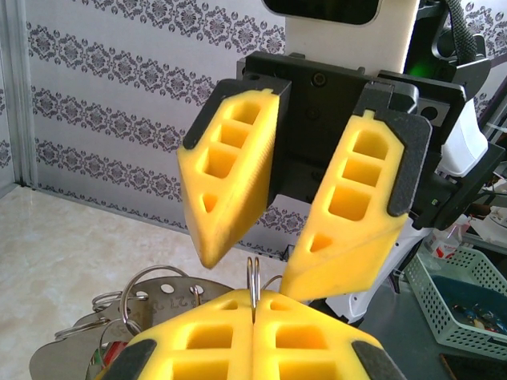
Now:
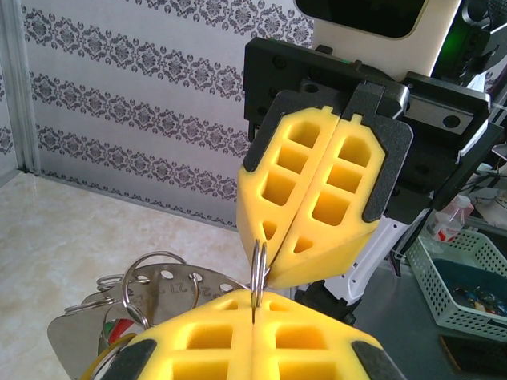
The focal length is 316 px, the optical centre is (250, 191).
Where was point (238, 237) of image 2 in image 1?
[237, 253]
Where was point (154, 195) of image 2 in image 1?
[152, 210]
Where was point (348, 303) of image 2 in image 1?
[350, 321]
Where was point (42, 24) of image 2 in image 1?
[47, 40]
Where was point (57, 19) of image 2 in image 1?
[61, 36]
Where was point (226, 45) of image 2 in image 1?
[228, 63]
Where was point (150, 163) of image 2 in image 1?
[150, 178]
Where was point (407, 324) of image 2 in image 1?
[407, 342]
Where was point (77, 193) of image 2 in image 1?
[75, 208]
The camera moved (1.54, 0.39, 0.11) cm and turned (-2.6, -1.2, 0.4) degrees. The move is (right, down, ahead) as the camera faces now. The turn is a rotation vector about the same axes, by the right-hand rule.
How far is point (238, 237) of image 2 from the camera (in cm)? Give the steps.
Match in image 1: (237, 253)
Lens distortion: small
Without the rotation = (237, 253) rotated by (2.6, 1.2, -0.4) degrees = (244, 238)
Disparity in x = 244 - 238 = 6 px, too small to triangulate
Depth ~ 79.7 cm
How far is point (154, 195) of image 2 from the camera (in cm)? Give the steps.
Match in image 1: (152, 210)
Lens distortion: small
Without the rotation = (152, 210) rotated by (2.6, 1.2, -0.4) degrees = (159, 196)
Disparity in x = 159 - 154 = 5 px, too small to triangulate
Depth ~ 87.0 cm
